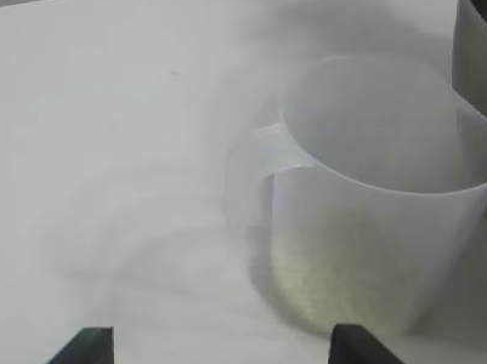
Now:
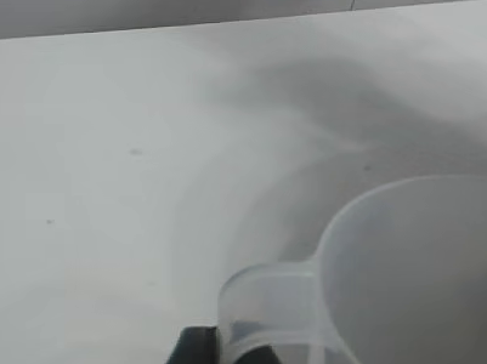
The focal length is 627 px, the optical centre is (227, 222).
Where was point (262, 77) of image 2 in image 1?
[272, 11]
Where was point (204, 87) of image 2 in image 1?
[223, 24]
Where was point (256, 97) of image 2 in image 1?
[267, 28]
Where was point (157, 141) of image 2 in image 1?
[186, 69]
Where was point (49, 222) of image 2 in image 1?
[108, 131]
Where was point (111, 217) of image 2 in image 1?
[152, 125]
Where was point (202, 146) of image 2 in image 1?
[221, 70]
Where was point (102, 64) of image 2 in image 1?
[140, 13]
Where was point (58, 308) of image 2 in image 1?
[119, 185]
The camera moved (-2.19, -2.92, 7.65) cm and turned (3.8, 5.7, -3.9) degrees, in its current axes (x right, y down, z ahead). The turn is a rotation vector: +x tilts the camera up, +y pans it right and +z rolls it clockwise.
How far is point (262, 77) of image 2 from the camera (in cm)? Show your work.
Match in image 1: (272, 11)
Lens distortion: small
Without the rotation = (272, 11) rotated by (-3.8, -5.7, 3.9) degrees = (222, 58)
Disparity in x = 222 − 262 = -40 px
Pixels from centre = 222 − 227 = -5 px
Depth = (focal length × move right − pixels from centre × move ahead) / disparity = (627 × (-2.19) − (-5) × 7.65) / (-40) = (-1373.13 − (-38.25)) / (-40) = -1334.88 / (-40) = 33.4 cm
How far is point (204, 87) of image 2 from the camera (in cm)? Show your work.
Match in image 1: (223, 24)
Lens distortion: small
Without the rotation = (223, 24) rotated by (-3.8, -5.7, 3.9) degrees = (173, 66)
Disparity in x = 173 − 204 = -31 px
Pixels from centre = 173 − 227 = -54 px
Depth = (focal length × move right − pixels from centre × move ahead) / disparity = (627 × (-2.19) − (-54) × 7.65) / (-31) = (-1373.13 − (-413.1)) / (-31) = -960.03 / (-31) = 31.0 cm
